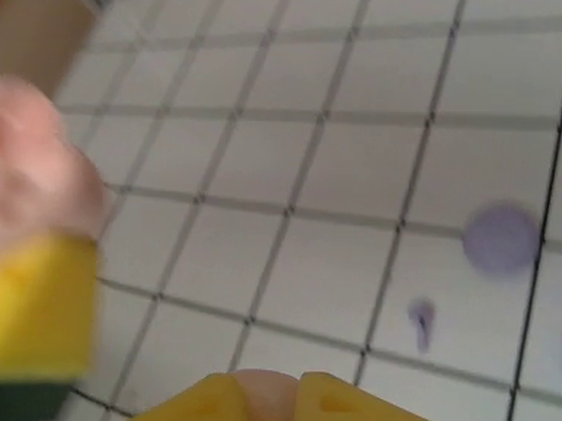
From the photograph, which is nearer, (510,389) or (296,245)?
(510,389)

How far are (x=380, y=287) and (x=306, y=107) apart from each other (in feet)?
0.661

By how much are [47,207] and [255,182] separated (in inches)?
15.82

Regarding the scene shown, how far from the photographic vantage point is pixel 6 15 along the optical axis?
745 millimetres

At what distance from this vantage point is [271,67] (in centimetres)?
59.7

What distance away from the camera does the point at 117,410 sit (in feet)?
1.561

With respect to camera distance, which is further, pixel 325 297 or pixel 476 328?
pixel 325 297

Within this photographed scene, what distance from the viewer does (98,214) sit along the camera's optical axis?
143 mm

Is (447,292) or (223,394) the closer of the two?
(223,394)

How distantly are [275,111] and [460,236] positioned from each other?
22.6cm

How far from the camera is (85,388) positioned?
0.499 metres

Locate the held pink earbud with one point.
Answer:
[262,398]

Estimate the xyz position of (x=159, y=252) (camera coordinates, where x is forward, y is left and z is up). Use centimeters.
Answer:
(53.8, 11.5, -3.9)

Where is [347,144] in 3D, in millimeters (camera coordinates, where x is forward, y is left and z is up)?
(508, -58, 58)

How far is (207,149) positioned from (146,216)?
0.298ft

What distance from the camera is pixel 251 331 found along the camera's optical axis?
46.0 cm

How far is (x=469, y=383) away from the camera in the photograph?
376 millimetres

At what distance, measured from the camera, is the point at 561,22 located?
477mm
